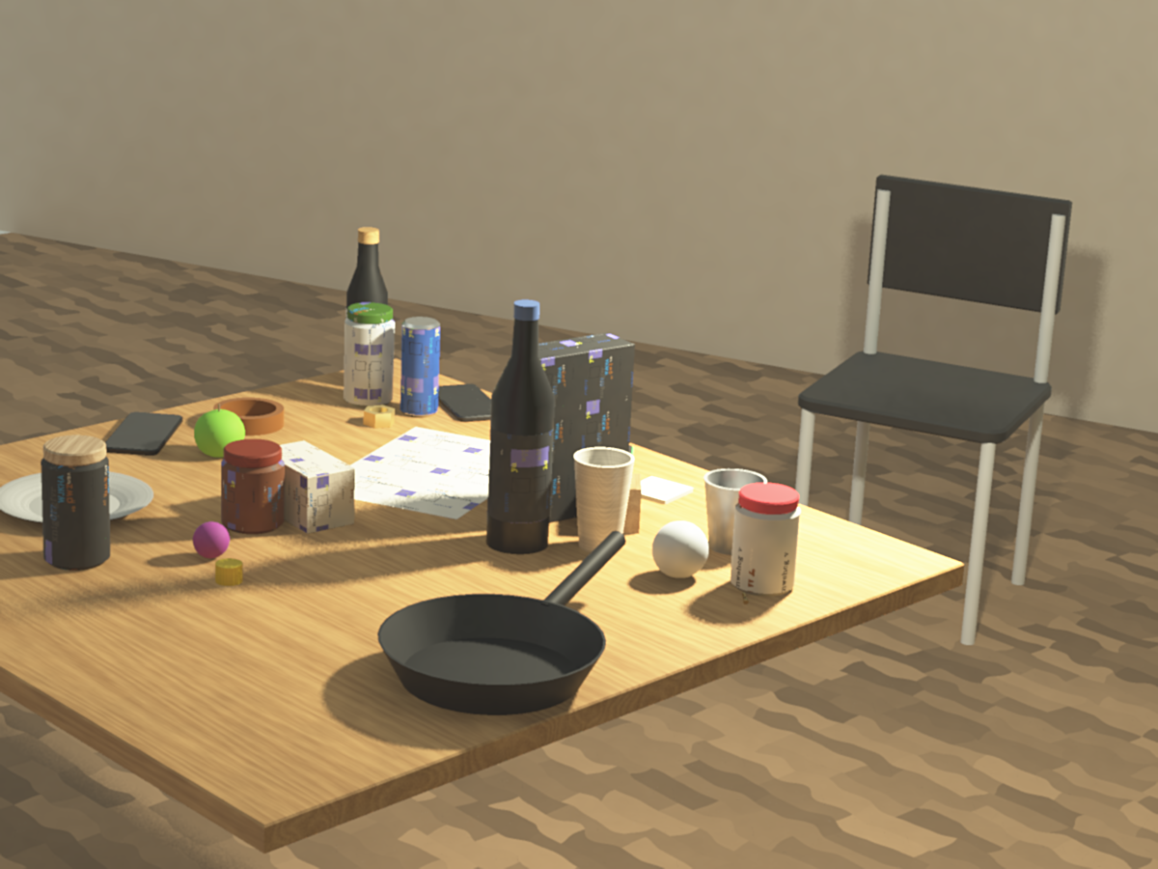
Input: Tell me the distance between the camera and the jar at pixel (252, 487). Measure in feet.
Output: 9.2 feet
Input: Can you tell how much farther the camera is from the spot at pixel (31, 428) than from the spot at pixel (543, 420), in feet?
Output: 10.0 feet
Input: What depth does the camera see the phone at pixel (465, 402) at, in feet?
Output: 11.0 feet
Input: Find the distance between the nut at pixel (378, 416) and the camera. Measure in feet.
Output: 10.6 feet
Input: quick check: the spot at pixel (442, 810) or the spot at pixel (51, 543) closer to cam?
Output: the spot at pixel (51, 543)
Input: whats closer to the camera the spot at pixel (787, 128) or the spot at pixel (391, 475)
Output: the spot at pixel (391, 475)
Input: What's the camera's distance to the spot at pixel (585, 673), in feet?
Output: 7.9 feet
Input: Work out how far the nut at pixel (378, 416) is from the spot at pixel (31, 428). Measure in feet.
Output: 9.2 feet
